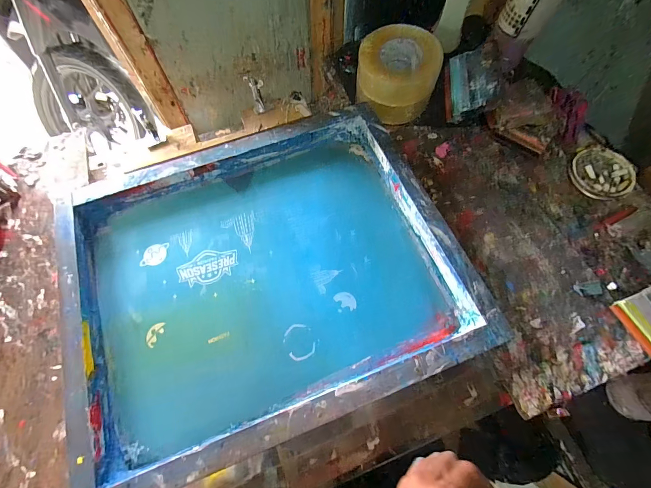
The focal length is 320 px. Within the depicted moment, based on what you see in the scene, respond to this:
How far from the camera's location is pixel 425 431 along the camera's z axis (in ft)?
1.342

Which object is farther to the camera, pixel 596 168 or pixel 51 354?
pixel 596 168

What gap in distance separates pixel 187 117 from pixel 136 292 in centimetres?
41.2

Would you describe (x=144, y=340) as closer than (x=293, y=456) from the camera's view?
No

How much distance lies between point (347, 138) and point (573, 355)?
0.487m

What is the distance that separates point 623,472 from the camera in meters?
0.629

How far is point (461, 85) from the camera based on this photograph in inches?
24.23

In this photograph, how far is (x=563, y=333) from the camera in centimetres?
45.2

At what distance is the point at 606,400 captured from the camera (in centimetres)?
66.9

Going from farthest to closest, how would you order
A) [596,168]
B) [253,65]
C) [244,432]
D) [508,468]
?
1. [508,468]
2. [253,65]
3. [596,168]
4. [244,432]

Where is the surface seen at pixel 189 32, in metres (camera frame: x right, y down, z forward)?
(-0.239, -0.370, 0.563)

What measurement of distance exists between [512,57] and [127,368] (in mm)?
857

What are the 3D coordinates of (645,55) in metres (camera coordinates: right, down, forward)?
(0.708, -0.418, 0.712)

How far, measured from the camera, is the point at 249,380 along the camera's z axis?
17.40 inches

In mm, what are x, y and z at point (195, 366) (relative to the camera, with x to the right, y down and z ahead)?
(-182, 171, 450)

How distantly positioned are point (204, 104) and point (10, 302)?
0.486 m

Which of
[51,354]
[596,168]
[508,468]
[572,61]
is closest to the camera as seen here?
[51,354]

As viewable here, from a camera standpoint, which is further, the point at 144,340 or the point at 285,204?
the point at 285,204

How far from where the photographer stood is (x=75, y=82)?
1161 mm

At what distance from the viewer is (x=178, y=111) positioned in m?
0.684

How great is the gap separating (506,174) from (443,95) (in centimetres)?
20.3

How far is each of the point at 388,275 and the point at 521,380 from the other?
220mm

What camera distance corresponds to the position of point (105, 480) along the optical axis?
1.223 feet
